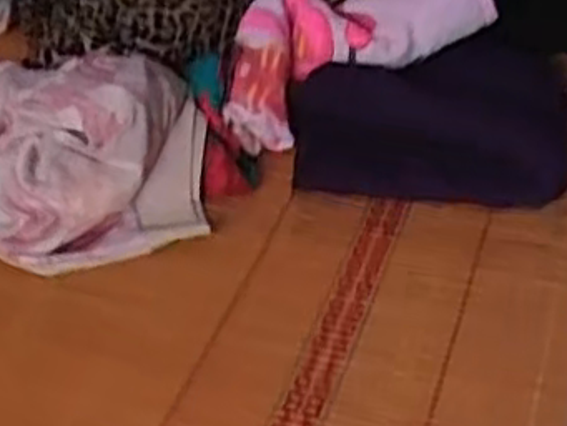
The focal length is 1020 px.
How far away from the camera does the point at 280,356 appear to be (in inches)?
27.17

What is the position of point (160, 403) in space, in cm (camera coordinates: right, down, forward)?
(-7.8, 12.1, 64.7)

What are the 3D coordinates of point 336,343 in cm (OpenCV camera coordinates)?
(3.6, 8.9, 69.6)

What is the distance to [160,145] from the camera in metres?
0.781

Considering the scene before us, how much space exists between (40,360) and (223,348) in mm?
122

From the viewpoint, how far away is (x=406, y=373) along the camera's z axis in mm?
682

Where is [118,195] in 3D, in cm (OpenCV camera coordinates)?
(-12.3, -1.3, 76.1)

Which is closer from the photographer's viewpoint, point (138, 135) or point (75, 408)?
point (75, 408)

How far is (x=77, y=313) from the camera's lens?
71.3cm

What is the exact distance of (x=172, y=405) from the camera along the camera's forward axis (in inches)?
25.51

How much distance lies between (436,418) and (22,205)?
0.352m

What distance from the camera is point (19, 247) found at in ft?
2.496

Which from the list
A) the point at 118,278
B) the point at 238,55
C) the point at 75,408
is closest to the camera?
the point at 75,408

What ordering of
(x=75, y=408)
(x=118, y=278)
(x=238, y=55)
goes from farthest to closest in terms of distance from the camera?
(x=238, y=55)
(x=118, y=278)
(x=75, y=408)

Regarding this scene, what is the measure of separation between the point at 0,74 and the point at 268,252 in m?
0.329

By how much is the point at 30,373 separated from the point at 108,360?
0.052 m

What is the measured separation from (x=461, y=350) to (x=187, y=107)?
29.6 centimetres

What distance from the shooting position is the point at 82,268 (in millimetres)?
756

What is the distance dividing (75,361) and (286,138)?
274 mm

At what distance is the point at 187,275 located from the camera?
2.424ft

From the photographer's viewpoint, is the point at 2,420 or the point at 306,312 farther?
the point at 306,312

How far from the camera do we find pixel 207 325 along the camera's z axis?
700 mm
